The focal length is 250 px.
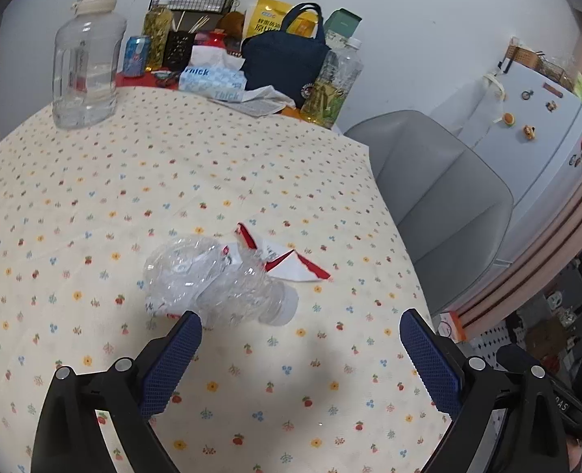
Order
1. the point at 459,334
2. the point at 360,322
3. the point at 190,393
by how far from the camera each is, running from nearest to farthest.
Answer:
the point at 190,393
the point at 360,322
the point at 459,334

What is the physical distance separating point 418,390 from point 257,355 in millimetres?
153

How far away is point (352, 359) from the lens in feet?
0.597

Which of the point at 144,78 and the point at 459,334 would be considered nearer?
the point at 144,78

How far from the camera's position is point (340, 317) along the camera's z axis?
20.7 cm

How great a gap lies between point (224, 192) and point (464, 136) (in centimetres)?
116.8

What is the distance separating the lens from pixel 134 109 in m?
0.326

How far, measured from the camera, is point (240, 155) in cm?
32.5

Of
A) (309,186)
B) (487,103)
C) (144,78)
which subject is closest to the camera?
(309,186)

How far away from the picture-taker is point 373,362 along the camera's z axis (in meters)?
0.185

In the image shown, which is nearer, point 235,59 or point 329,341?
point 329,341

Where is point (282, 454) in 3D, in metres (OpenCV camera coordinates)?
(-0.007, 0.138, 0.114)

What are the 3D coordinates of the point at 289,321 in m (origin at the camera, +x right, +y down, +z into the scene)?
(-0.001, 0.066, 0.188)

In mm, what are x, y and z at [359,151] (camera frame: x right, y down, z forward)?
(149, -186, 509)

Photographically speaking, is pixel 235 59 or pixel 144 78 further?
pixel 144 78

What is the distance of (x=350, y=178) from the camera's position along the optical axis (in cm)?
40.0

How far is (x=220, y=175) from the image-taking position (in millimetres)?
278

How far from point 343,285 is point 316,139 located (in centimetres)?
32.7

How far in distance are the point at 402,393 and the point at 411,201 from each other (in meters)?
0.501

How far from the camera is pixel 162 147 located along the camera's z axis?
0.901 ft

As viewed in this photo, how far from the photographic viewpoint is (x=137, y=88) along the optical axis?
1.211 feet

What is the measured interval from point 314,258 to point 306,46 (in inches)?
20.68

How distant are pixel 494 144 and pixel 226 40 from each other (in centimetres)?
112.8
